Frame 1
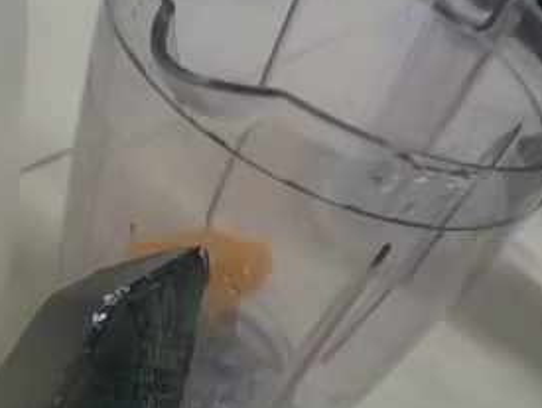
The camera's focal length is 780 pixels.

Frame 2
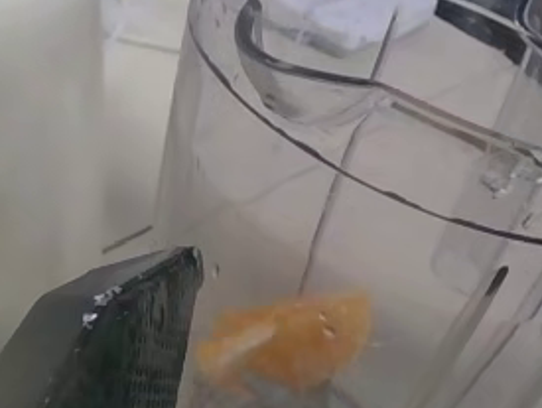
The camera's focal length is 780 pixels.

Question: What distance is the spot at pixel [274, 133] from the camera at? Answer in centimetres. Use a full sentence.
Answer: The camera sees the spot at pixel [274, 133] at a depth of 13.5 centimeters.

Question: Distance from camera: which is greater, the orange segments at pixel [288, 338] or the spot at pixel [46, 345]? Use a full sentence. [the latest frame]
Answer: Ranking the orange segments at pixel [288, 338] and the spot at pixel [46, 345] by depth, the farther comes out as the orange segments at pixel [288, 338].

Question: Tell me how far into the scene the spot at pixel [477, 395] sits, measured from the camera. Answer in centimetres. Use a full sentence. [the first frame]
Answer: The spot at pixel [477, 395] sits 35.3 centimeters from the camera.

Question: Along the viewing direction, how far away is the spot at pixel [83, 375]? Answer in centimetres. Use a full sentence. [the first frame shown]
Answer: Relative to the camera, the spot at pixel [83, 375] sits at a depth of 6.6 centimeters.

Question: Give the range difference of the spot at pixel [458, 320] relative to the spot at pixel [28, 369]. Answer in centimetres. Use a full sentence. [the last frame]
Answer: The distance from the camera to the spot at pixel [458, 320] minus the distance to the spot at pixel [28, 369] comes out to 8.6 centimeters.

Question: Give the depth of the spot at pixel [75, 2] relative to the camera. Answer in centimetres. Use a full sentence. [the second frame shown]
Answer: The spot at pixel [75, 2] appears at a camera distance of 21.0 centimeters.

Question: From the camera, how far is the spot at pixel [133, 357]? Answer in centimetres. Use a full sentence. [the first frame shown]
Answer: The camera sees the spot at pixel [133, 357] at a depth of 7.7 centimeters.

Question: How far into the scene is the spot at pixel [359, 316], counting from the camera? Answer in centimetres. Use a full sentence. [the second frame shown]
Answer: The range from the camera to the spot at pixel [359, 316] is 15.7 centimeters.

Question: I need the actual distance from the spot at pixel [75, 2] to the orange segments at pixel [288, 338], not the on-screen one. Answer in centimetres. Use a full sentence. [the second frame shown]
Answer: The spot at pixel [75, 2] and the orange segments at pixel [288, 338] are 10.5 centimeters apart.

